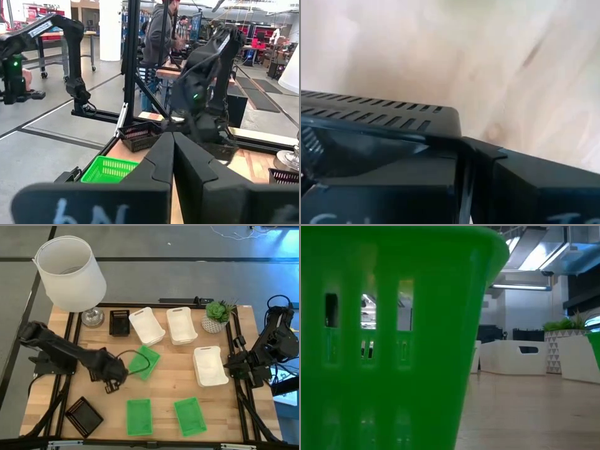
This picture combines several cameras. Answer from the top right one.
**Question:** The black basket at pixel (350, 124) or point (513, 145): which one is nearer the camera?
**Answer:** The black basket at pixel (350, 124)

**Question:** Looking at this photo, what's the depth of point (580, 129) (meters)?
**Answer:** 0.199 meters

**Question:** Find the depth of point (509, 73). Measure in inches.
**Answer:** 7.2 inches

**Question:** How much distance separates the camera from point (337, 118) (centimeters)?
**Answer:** 9.6 centimeters

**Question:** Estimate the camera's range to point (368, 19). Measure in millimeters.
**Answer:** 168 millimeters

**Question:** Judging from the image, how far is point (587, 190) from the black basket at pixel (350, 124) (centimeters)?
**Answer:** 9.2 centimeters

